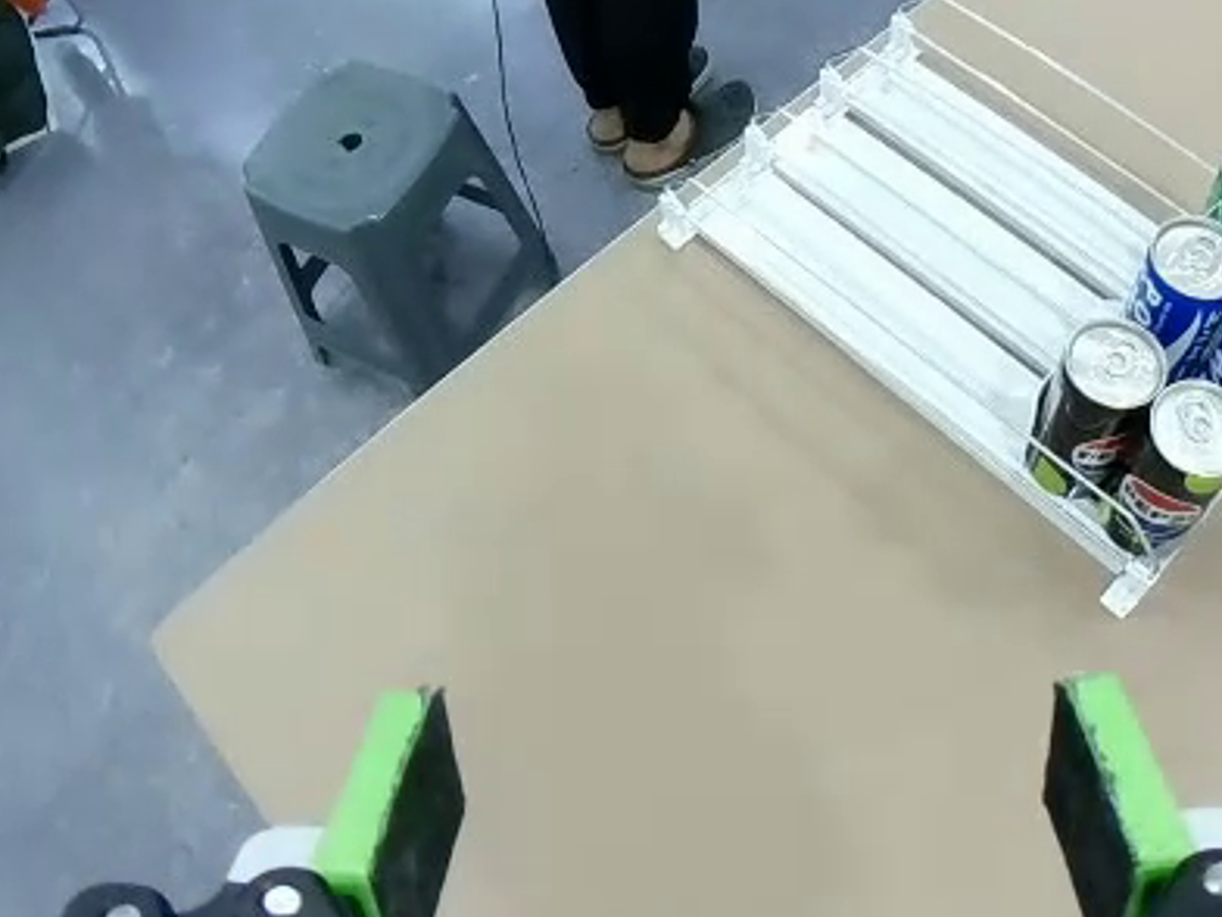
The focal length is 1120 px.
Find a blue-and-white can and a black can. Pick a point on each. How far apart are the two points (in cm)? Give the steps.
Blue-and-white can: at (1198, 266), depth: about 53.4 cm
Black can: at (1101, 391), depth: about 52.3 cm
Difference in the image plane: about 8.3 cm
Depth difference = 53.4 - 52.3 = 1.1 cm
Total distance = sqrt(difference in the image plane^2 + depth difference^2) = sqrt(8.3^2 + 1.1^2) = 8.4 cm
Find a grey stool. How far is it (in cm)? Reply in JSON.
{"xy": [360, 173], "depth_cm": 137.4}
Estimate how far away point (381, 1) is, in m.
2.130
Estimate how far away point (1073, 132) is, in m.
0.758
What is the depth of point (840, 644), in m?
0.592
